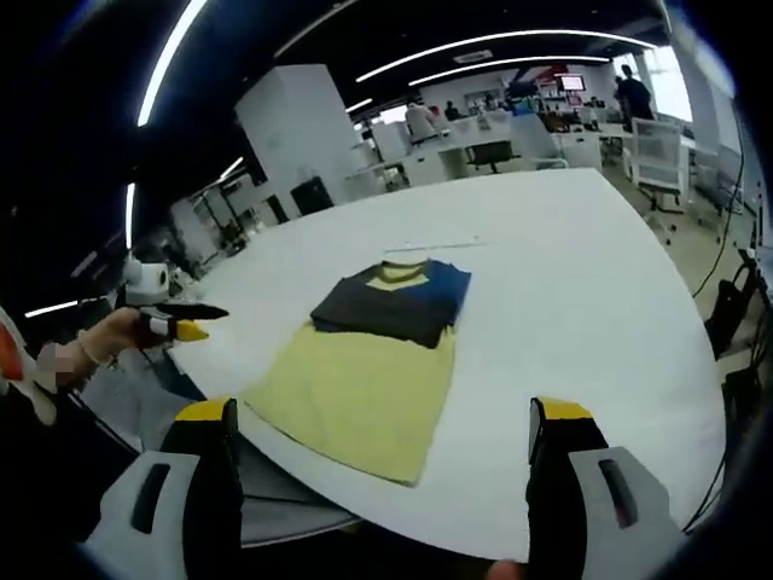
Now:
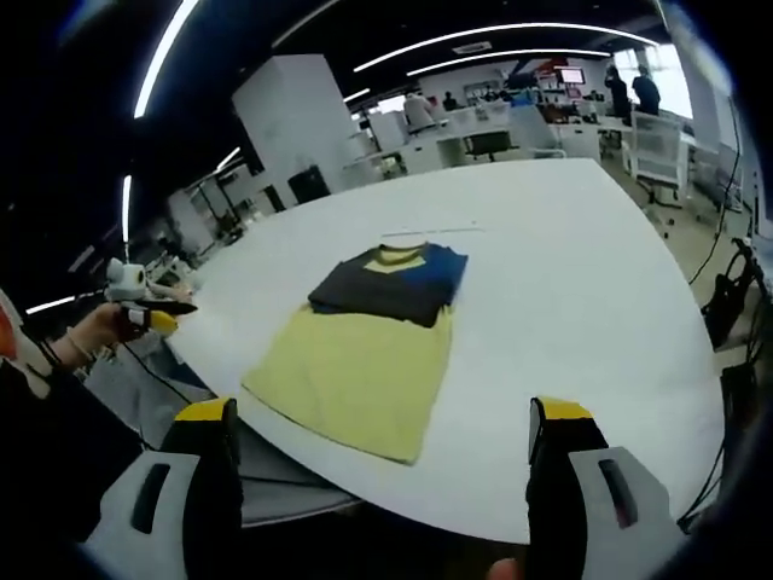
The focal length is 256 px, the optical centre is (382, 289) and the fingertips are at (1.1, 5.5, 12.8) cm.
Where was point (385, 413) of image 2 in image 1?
[388, 434]
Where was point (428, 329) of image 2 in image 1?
[431, 349]
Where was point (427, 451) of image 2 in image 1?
[429, 472]
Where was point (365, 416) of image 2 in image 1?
[367, 436]
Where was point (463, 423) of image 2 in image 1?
[465, 444]
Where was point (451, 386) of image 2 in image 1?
[453, 407]
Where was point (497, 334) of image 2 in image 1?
[500, 353]
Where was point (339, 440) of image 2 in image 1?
[342, 460]
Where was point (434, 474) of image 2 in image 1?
[436, 495]
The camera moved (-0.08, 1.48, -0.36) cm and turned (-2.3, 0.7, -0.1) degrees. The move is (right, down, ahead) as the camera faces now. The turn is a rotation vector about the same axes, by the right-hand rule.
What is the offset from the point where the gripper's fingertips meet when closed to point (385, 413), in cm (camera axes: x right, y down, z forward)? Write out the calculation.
Same point in image 1: (388, 434)
Lens distortion: too large to triangulate
Depth by eye ≈ 29.8 cm
Right of the camera ≈ 0.4 cm
Down from the camera ≈ 15.8 cm
Offset = (right, down, depth) - fingertips = (0.4, 15.8, 29.8) - (1.1, 5.5, 12.8) = (-0.7, 10.3, 17.0) cm
Between the fingers? no
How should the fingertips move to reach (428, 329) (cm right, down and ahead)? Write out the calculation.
Same point in image 1: (431, 349)
Lens distortion: small
Without the rotation = (431, 349) rotated by (2.3, -0.7, 0.1) degrees = (427, 338)
Parallax in y = 338 - 329 = 9 px, too small to triangulate
Depth by eye ≈ 38.5 cm
Right of the camera = (x - centre x) * depth / focal length = (428 - 382) * 38.5 / 256 = 6.9 cm
Down from the camera = (y - centre y) * depth / focal length = (329 - 289) * 38.5 / 256 = 6.0 cm
Offset = (right, down, depth) - fingertips = (6.9, 6.0, 38.5) - (1.1, 5.5, 12.8) = (5.8, 0.5, 25.7) cm
Between the fingers? no
